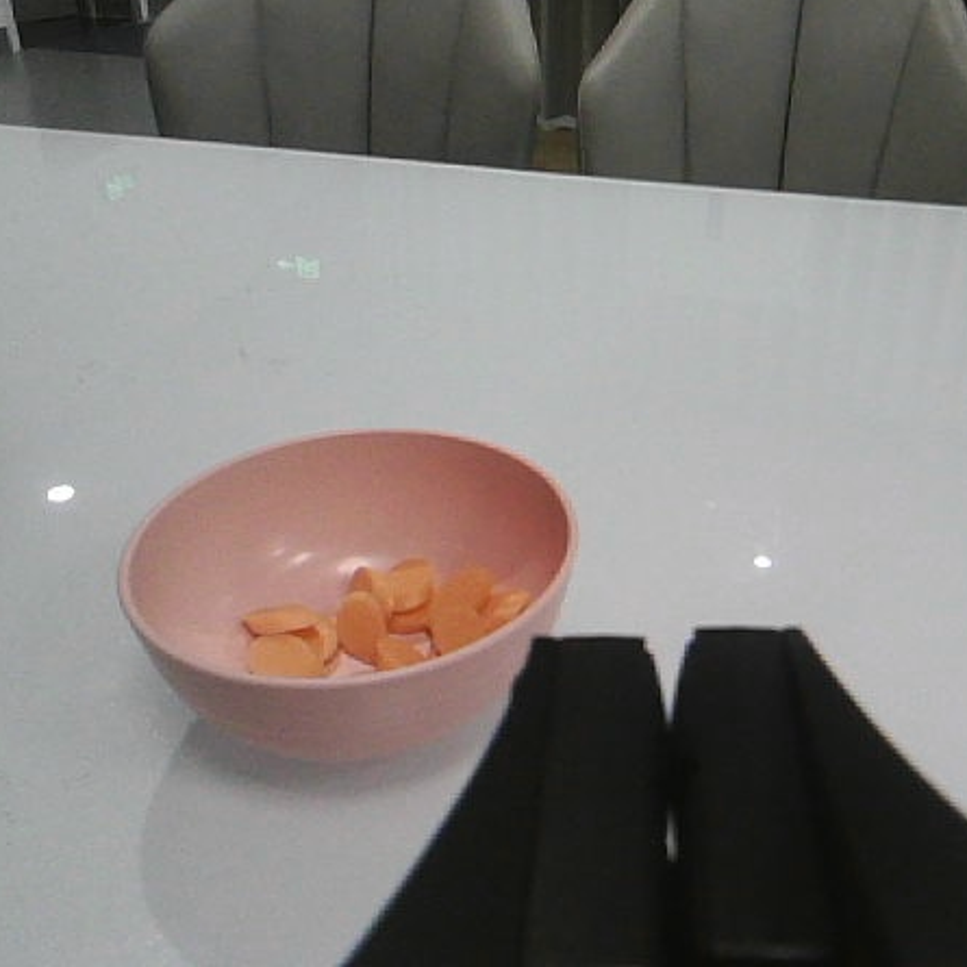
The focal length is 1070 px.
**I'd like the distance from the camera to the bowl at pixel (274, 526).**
37.5cm

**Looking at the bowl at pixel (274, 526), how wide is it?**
12.2cm

